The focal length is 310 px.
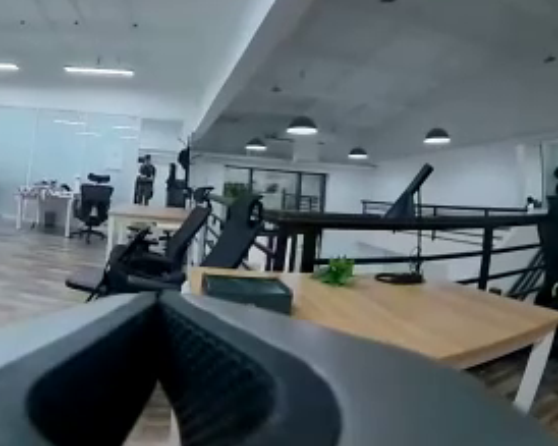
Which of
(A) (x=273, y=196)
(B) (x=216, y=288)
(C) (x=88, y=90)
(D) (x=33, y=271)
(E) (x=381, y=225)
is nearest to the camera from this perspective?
(B) (x=216, y=288)

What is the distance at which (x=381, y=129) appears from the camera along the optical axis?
23.710 ft

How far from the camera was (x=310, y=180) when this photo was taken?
22.162ft

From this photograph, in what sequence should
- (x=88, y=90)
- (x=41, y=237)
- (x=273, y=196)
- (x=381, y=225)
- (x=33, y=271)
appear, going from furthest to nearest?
1. (x=273, y=196)
2. (x=88, y=90)
3. (x=41, y=237)
4. (x=33, y=271)
5. (x=381, y=225)

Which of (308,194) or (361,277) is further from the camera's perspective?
(308,194)

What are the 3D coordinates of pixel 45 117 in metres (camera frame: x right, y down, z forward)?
(-4.303, -1.864, 4.451)

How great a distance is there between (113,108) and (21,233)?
2874mm

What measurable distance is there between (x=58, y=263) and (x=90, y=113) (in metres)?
3.231

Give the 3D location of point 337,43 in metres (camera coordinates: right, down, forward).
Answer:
(1.092, -2.748, 4.626)

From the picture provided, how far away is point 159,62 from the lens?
5.131 meters

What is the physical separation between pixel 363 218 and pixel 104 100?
207.23 inches

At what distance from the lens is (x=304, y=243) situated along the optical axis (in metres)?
1.713

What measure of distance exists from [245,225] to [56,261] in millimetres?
2960

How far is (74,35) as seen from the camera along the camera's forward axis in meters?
3.890

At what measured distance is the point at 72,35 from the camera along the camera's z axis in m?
3.881

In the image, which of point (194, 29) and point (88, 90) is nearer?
point (194, 29)

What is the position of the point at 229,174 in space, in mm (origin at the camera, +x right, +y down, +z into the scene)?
(-991, -985, 6358)

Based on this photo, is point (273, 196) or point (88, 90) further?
point (273, 196)

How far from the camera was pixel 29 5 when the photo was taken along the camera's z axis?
109.79 inches

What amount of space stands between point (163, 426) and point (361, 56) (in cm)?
558.2

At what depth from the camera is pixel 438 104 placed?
6.115 metres

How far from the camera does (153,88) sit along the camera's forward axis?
5.182 m

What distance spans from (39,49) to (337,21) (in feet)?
18.094
